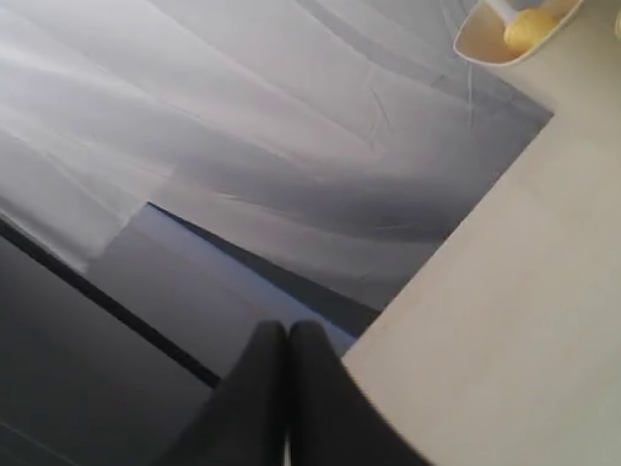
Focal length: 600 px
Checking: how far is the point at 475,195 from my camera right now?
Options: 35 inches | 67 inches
35 inches
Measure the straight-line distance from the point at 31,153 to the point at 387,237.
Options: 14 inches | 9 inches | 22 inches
22 inches
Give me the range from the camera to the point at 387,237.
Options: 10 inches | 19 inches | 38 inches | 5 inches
38 inches
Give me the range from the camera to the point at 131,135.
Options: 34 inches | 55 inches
34 inches
